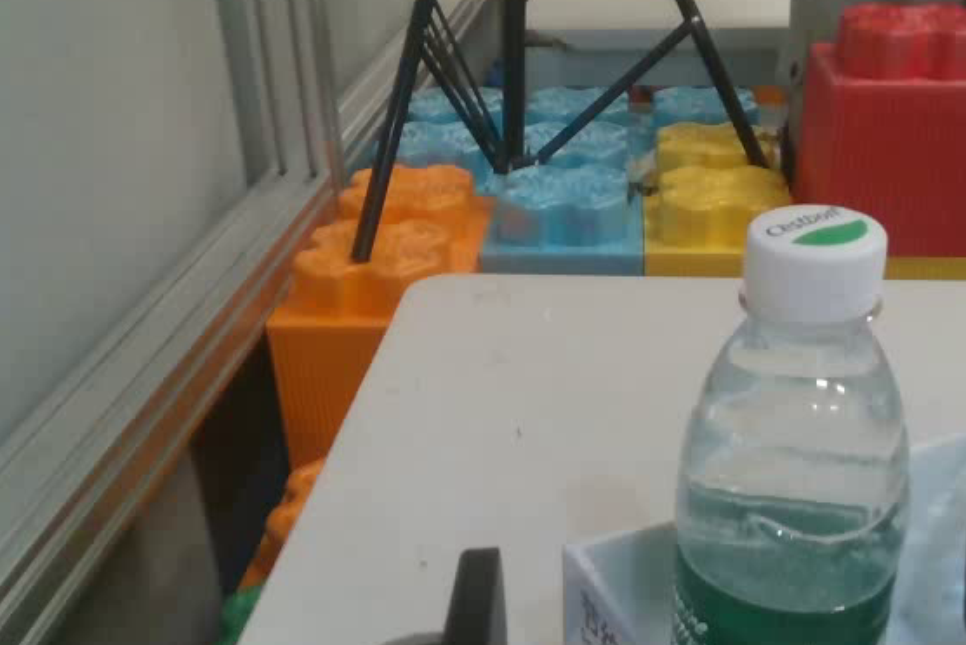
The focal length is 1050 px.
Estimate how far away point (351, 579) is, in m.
0.418
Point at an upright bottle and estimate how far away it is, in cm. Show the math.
Pixel: (791, 548)
Opposite edges: (679, 463), (908, 480)
Size in pixels = sqrt((908 - 679)^2 + (480 - 463)^2) = 230 px
True size ≈ 5.7 cm
Distance from the camera = focal length * true size / size in pixels = 1050 * 5.7 / 230 = 26.0 cm
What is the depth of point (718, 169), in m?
1.034
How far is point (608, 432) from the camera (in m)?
0.509
